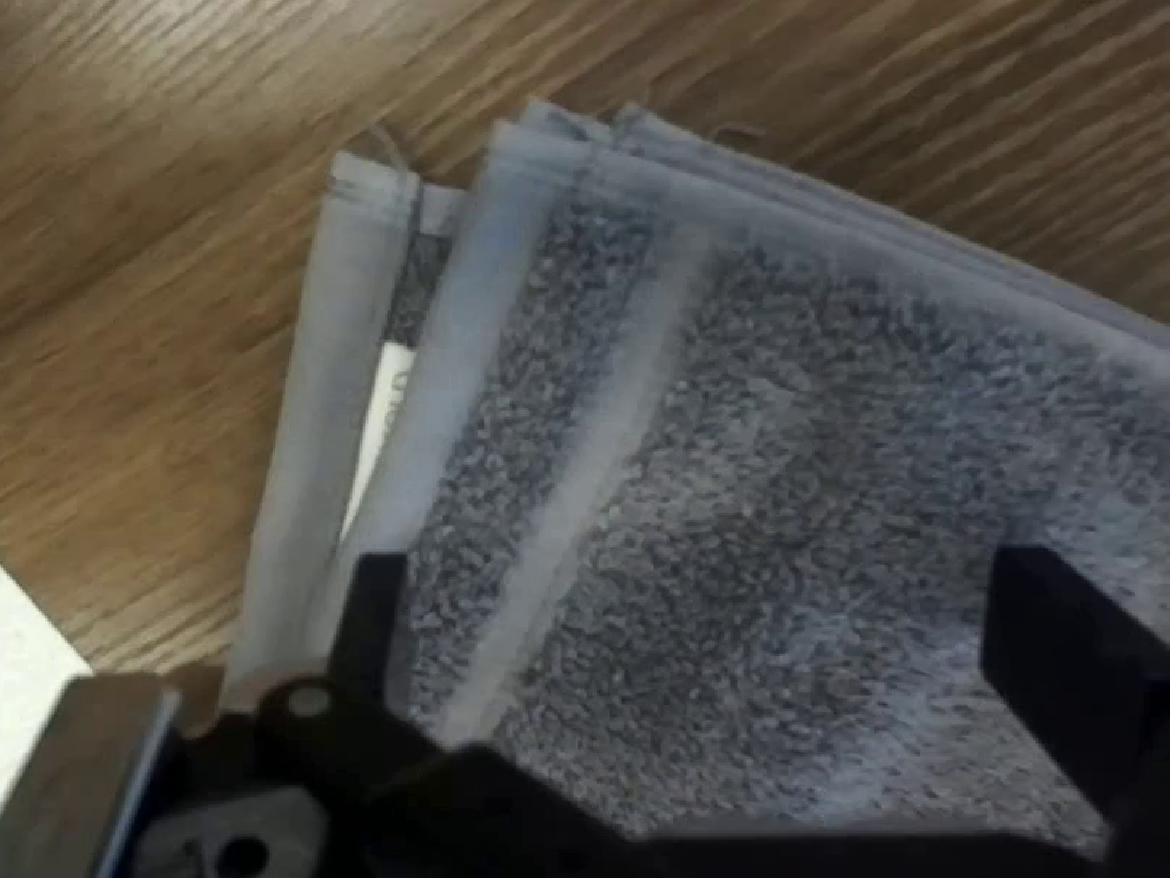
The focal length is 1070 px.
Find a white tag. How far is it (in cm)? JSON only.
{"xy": [396, 356], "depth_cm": 18.1}
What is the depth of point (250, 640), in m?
0.20
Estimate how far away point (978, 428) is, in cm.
16.2
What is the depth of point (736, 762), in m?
0.19
